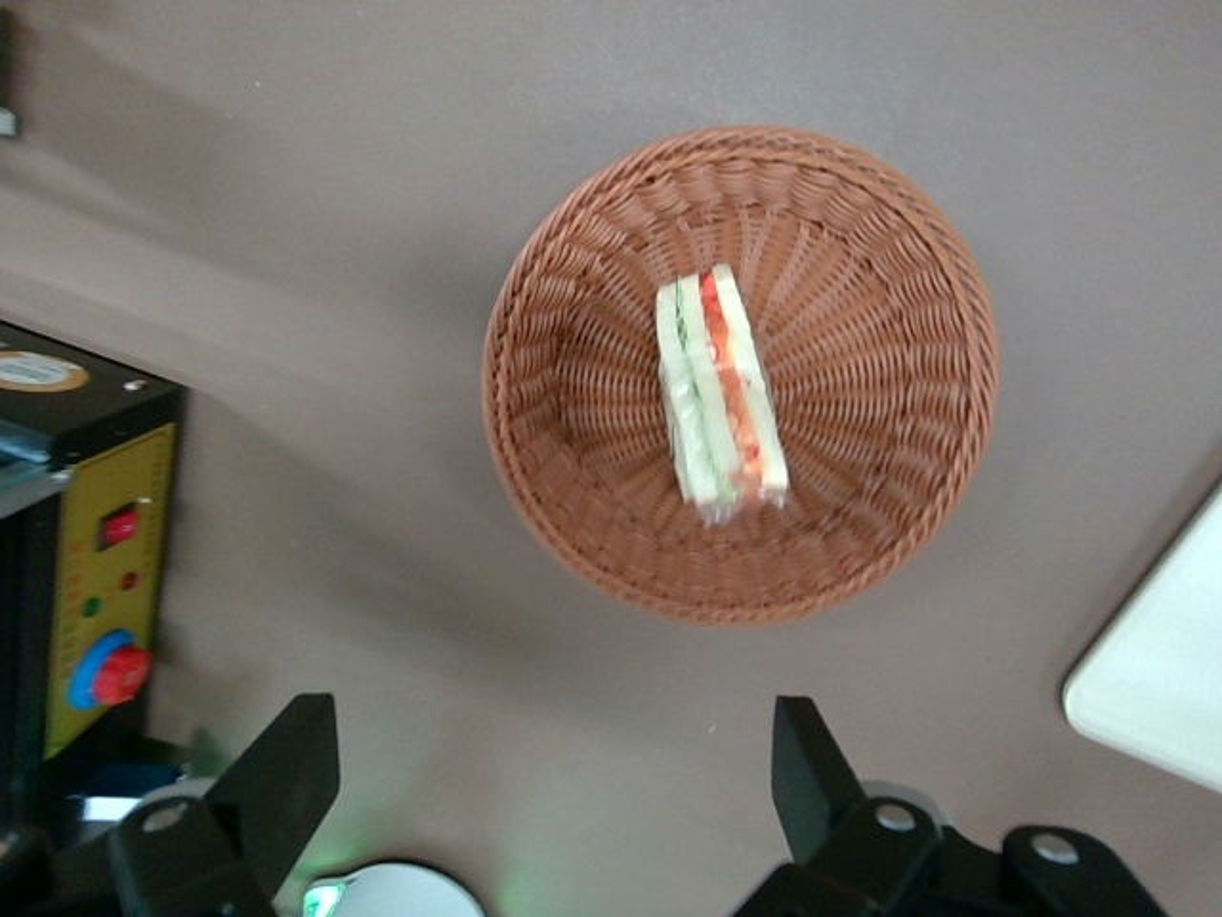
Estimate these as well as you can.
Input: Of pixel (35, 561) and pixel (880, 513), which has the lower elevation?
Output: pixel (880, 513)
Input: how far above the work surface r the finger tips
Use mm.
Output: 341
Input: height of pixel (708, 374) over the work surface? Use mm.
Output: 84
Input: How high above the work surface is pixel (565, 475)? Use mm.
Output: 26
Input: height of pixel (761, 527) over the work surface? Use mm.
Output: 15
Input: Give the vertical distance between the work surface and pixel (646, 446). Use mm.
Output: 18
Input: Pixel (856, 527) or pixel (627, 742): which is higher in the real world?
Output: pixel (856, 527)
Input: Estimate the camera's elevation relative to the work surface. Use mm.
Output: 474
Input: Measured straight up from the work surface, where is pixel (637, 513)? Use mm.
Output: 16
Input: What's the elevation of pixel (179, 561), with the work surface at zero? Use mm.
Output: 0
